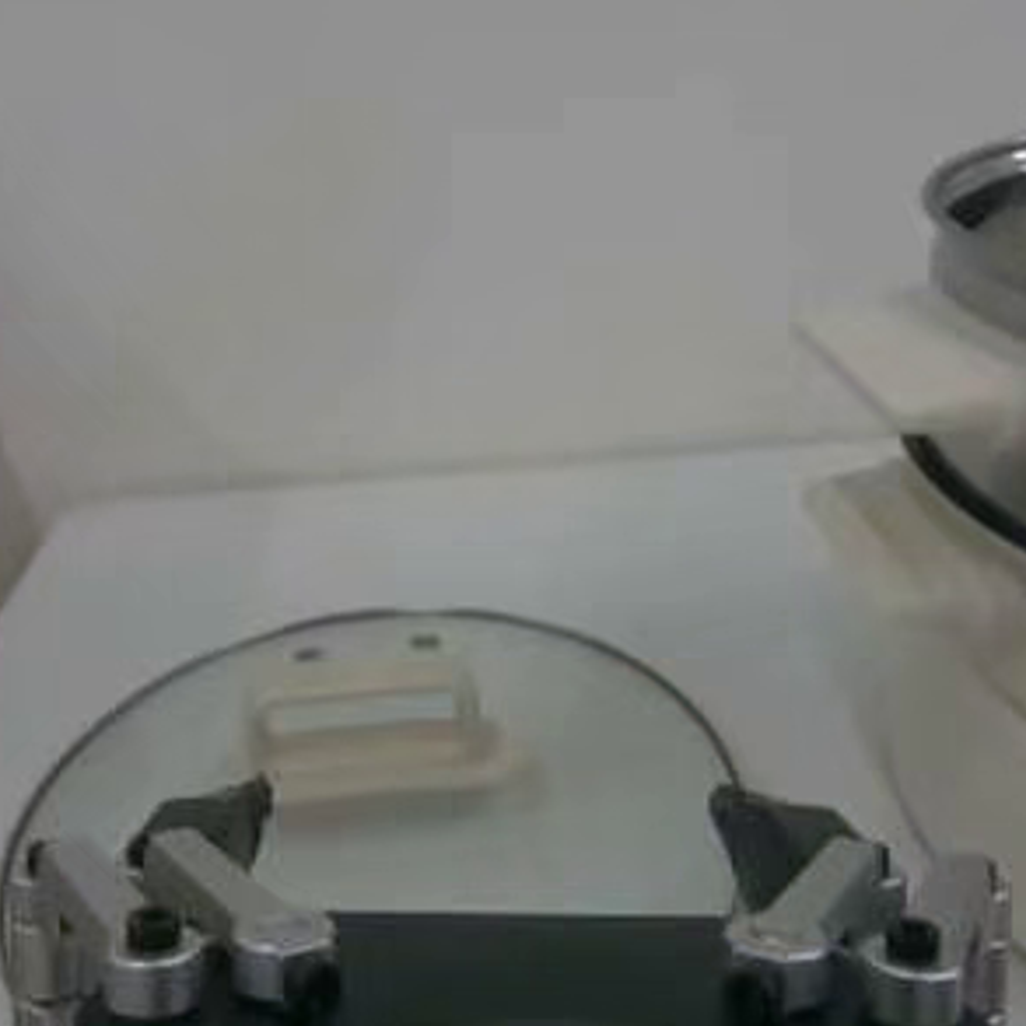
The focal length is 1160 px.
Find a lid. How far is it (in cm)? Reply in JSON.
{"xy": [495, 765], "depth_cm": 42.3}
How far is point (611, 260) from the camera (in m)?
0.65
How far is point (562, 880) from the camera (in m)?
0.41
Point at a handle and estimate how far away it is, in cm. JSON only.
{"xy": [947, 376], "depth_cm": 28.6}
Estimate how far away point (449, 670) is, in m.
0.42
